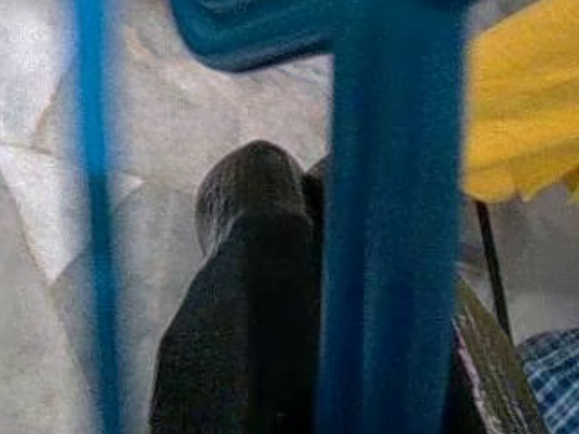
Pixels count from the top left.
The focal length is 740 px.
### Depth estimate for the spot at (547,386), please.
approximately 64.4 cm

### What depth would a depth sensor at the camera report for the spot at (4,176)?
approximately 76.6 cm

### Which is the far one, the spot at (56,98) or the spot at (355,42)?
the spot at (56,98)

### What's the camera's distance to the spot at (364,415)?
approximately 6.1 cm

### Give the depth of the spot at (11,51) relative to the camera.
approximately 76.9 cm

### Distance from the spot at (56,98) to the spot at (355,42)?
approximately 79.5 cm

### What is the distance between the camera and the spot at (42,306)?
approximately 79.5 cm

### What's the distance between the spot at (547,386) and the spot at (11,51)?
approximately 62.2 cm

